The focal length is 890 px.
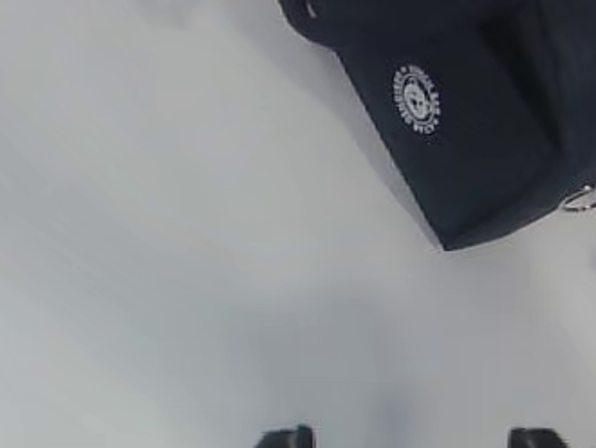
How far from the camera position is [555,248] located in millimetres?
487

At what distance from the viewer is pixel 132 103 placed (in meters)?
0.483

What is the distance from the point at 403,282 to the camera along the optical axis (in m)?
0.470

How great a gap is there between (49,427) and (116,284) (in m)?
0.074

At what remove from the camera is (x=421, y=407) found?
1.482 ft

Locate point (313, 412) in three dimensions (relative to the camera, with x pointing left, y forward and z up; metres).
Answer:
(-0.008, 0.445, -0.095)

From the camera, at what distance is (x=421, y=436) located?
447 millimetres

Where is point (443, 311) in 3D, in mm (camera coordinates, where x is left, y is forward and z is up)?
(-78, 468, -47)

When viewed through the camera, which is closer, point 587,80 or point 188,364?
point 587,80

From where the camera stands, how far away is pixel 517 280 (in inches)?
18.83

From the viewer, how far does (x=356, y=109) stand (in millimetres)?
497

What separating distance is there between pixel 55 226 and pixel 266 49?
148 millimetres

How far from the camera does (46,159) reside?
18.41 inches

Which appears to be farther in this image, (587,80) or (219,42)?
(219,42)

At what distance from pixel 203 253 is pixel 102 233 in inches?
1.97

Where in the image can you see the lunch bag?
[540,37]

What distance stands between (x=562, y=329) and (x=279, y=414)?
0.529 ft
